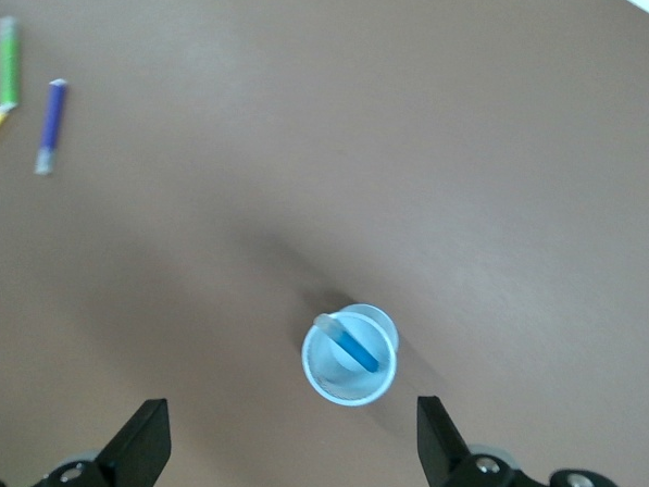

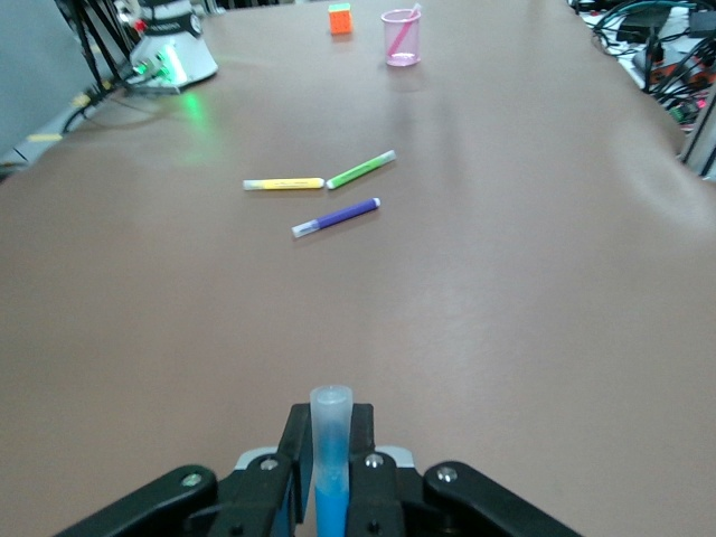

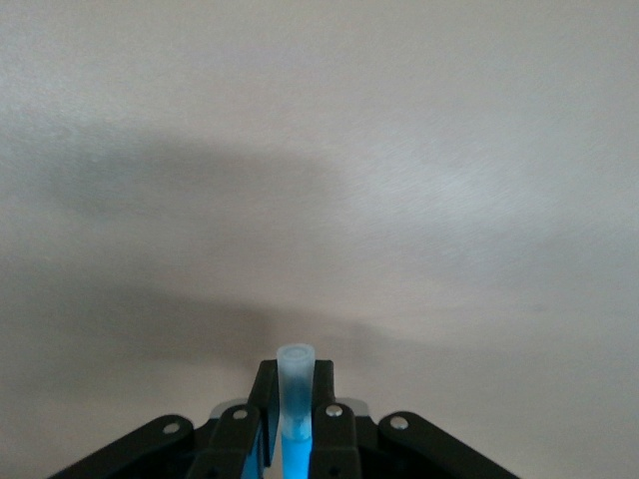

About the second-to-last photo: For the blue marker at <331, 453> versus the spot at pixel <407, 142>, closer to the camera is the blue marker at <331, 453>.
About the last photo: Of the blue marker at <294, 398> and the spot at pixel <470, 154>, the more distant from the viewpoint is the spot at pixel <470, 154>.
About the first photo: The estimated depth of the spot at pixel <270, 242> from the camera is 20.6 inches.
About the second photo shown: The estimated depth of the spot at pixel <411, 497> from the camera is 4.3 inches.
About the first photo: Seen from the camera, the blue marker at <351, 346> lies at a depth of 17.0 inches.
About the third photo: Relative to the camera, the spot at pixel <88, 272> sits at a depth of 7.6 inches.
